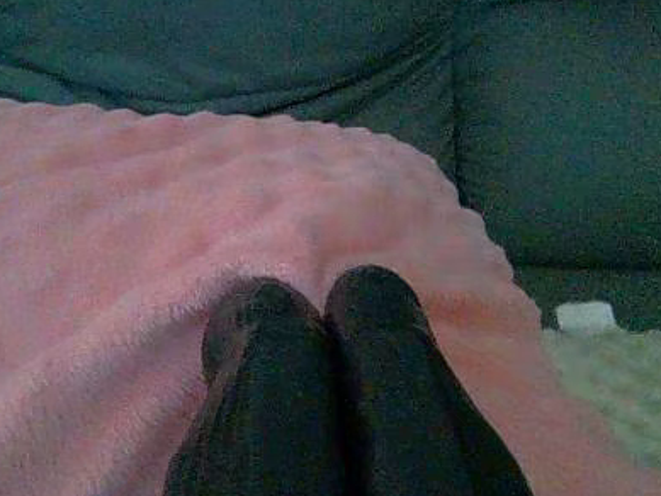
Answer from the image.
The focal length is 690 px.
pixel 135,338 distance to camera (centimetres): 9.6
straight-line distance pixel 374,116 to pixel 24,313 (centimetres): 52.0
pixel 11,427 camera depth (centimetres): 8.5
